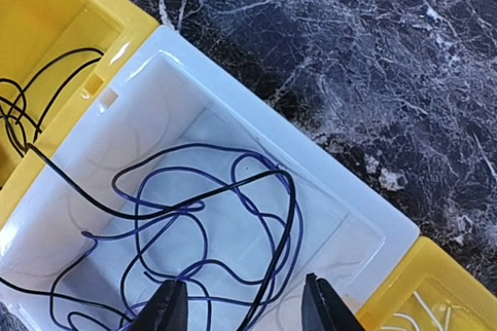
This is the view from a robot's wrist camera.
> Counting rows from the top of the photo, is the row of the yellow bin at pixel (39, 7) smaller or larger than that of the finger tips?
smaller
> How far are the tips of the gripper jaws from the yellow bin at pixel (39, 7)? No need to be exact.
~8 in
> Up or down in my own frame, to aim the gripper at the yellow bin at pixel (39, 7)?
up
